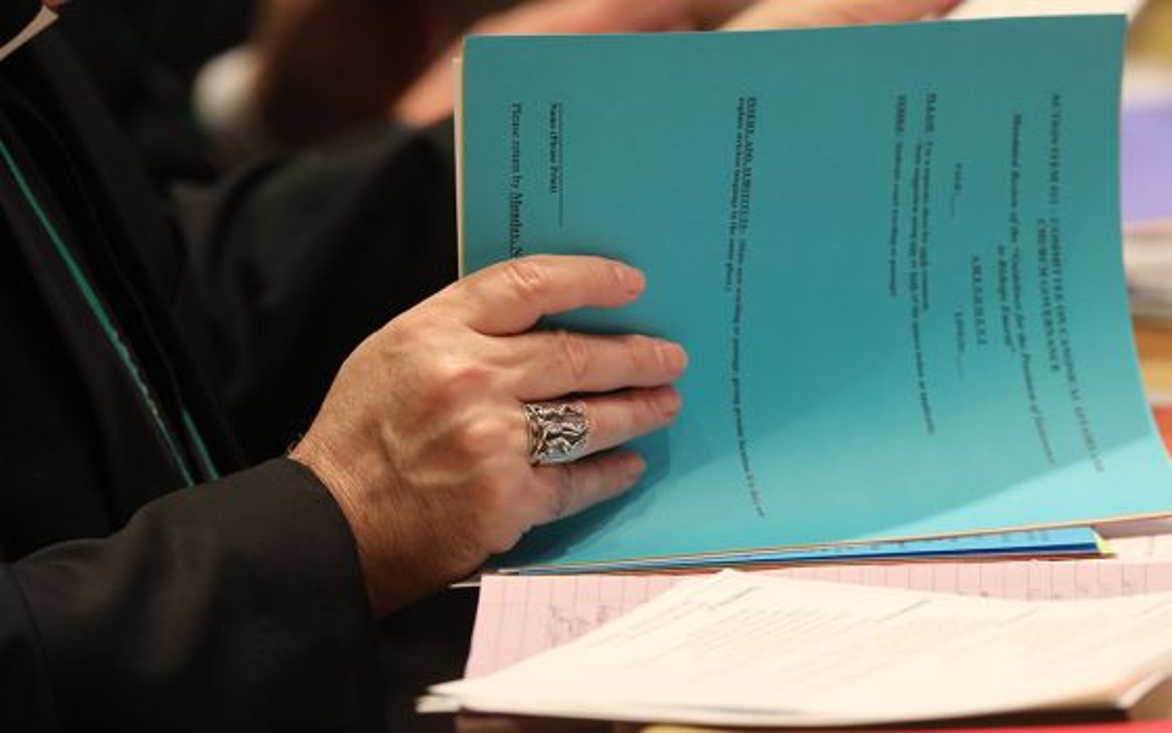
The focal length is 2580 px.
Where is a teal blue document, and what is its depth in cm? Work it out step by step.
Position in the image: (867, 553)
Edges: (515, 570), (1101, 541)
Span in the image = √((1101 - 515)² + (570 - 541)²) = 587 px
True span ≈ 25.0 cm
Distance = focal length · true span / span in the image = 2580 · 25.0 / 587 = 109.9 cm
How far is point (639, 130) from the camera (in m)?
1.097
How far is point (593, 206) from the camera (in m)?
1.105
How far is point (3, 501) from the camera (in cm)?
117.3
